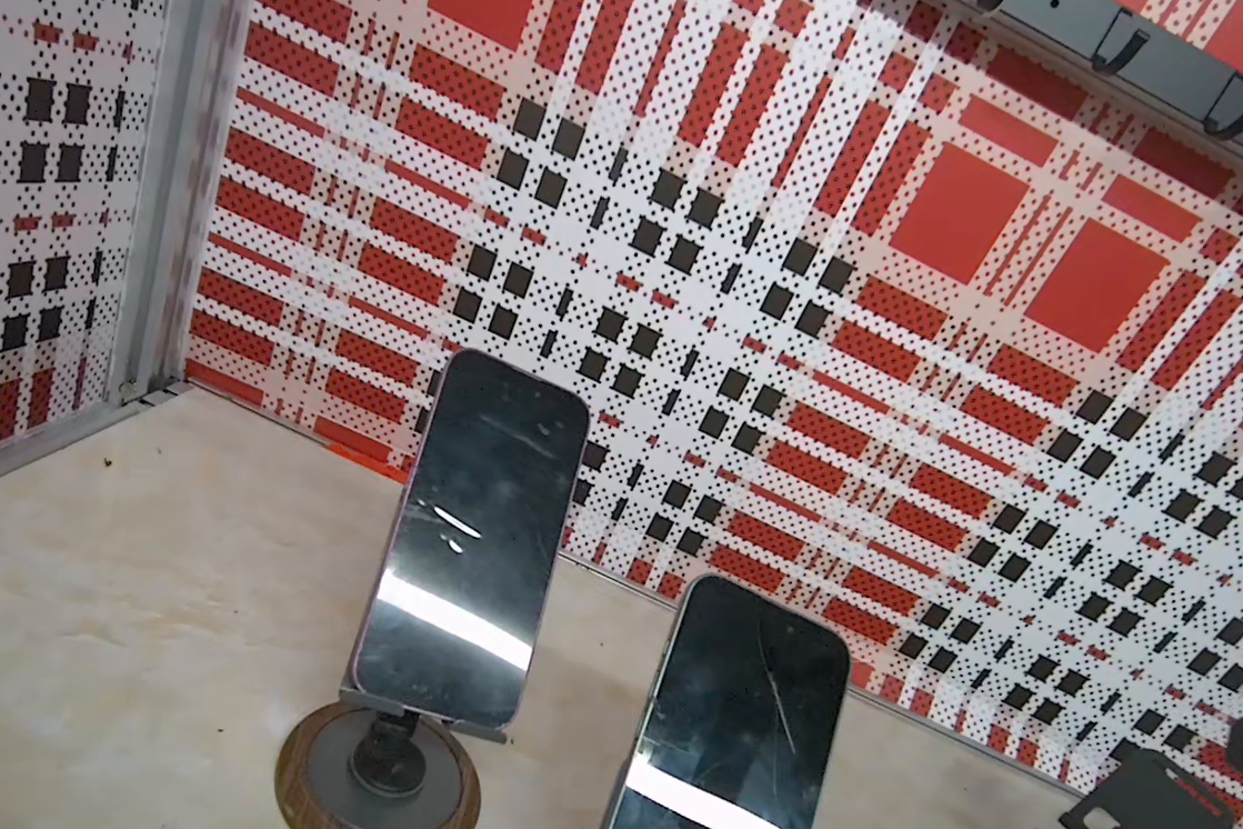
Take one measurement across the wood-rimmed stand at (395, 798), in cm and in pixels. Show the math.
Real size ≈ 9.2 cm
Opposite edges: (275, 768), (477, 820)
Size in pixels = √((477 - 275)² + (820 - 768)²) = 209 px
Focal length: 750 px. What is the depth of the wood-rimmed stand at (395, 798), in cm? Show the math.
Depth = focal length · real size / size in pixels = 750 · 9.2 / 209 = 33.0 cm
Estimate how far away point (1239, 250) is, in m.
0.528
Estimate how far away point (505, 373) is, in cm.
33.9
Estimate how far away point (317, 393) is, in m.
0.639
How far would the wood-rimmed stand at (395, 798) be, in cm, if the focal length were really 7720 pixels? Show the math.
Depth = focal length · real size / size in pixels = 7720 · 9.2 / 209 = 339.8 cm
